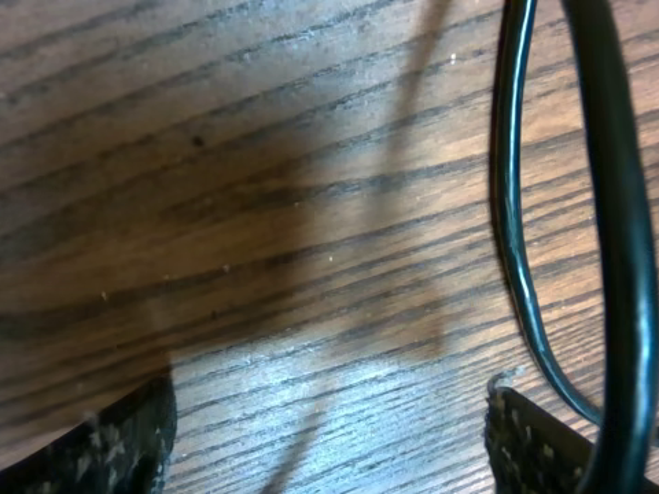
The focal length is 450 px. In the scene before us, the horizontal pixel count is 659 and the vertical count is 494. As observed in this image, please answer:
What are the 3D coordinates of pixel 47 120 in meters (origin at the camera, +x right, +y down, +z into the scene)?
(-0.049, -0.022, 0.078)

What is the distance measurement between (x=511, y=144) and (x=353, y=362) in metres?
0.060

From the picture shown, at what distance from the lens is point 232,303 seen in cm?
9.4

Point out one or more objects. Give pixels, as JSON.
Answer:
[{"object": "thick blurred black cord", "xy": [618, 206]}, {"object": "thin cable", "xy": [511, 247]}]

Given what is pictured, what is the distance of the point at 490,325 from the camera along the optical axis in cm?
10.9

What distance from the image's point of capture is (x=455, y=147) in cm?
9.4

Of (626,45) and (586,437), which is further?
(586,437)

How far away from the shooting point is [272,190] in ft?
0.293

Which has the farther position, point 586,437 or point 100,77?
point 586,437

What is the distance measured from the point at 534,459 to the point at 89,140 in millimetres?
96

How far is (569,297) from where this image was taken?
112 millimetres

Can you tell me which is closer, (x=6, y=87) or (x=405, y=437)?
(x=6, y=87)

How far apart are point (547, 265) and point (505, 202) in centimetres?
2.2

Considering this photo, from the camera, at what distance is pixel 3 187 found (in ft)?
0.261

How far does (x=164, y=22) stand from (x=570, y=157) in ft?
0.292

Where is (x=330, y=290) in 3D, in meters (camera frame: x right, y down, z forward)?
(0.000, 0.009, 0.098)

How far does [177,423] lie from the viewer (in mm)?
99

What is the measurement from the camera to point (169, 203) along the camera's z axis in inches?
3.39
